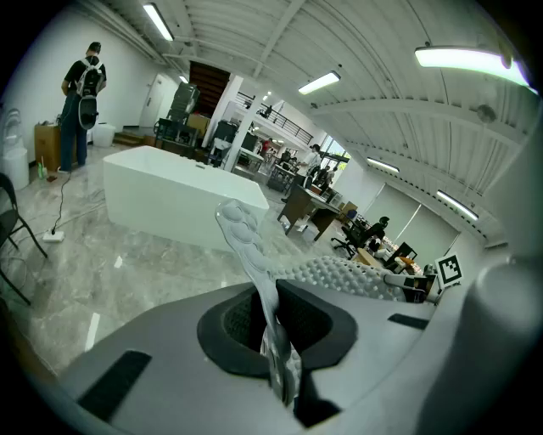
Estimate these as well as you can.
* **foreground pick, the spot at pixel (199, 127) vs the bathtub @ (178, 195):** The bathtub @ (178, 195)
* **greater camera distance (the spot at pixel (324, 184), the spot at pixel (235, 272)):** The spot at pixel (324, 184)
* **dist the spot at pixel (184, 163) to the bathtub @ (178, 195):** 53cm
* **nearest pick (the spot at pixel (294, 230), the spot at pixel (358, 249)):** The spot at pixel (358, 249)
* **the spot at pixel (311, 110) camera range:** 310cm
